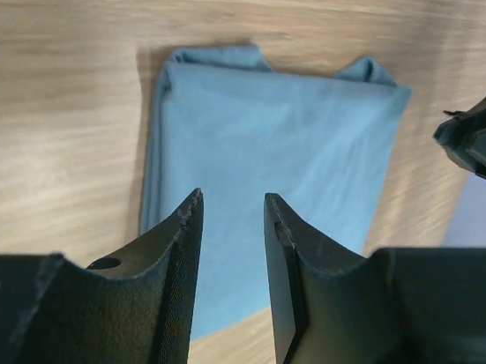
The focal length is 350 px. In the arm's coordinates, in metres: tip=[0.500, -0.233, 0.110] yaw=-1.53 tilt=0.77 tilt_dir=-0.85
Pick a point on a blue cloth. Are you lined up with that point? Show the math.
Blue cloth: at (243, 130)
Spot straight below the gripper: (152, 138)
Error right in the picture ≈ 0.063 m
Error up in the picture ≈ -0.007 m (measured in the arm's xy plane; from this camera angle, the point appears above the landing spot)
Picture right, in the arm's axes = (cos(yaw), sin(yaw)) = (cos(-1.53), sin(-1.53)) = (0.041, -0.999)
Picture up, in the arm's axes = (-sin(yaw), cos(yaw)) = (0.999, 0.041)
Move = error right × picture right + error up × picture up = 0.063 × (0.041, -0.999) + (-0.007) × (0.999, 0.041) = (-0.004, -0.063) m
New position = tip + move = (0.500, -0.233) + (-0.004, -0.063) = (0.496, -0.296) m
Distance to move = √((-0.004)² + (-0.063)²) = 0.063 m
Lined up (within 0.02 m)? 0.063 ≥ 0.02, so no
